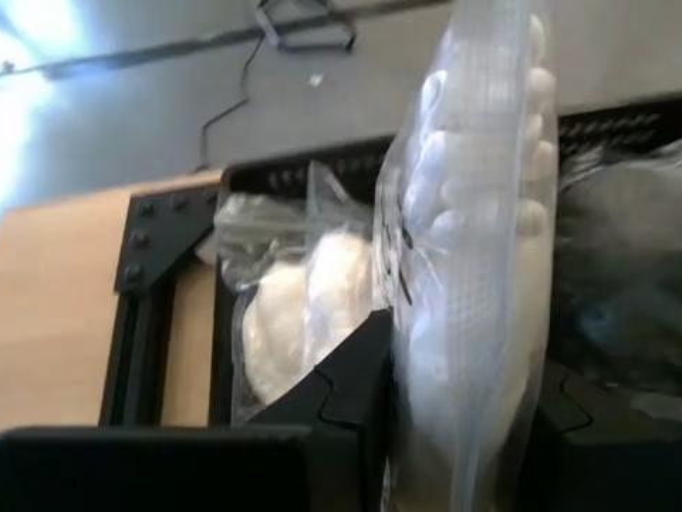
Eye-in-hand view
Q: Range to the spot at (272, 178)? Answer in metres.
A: 0.227 m
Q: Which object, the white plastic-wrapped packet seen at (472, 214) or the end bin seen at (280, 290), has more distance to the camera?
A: the end bin
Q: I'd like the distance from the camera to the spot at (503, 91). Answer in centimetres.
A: 7.1 cm
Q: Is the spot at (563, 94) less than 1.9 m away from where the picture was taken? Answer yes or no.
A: yes
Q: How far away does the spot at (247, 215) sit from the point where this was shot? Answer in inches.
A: 8.2 in
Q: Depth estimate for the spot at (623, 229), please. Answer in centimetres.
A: 17.5 cm
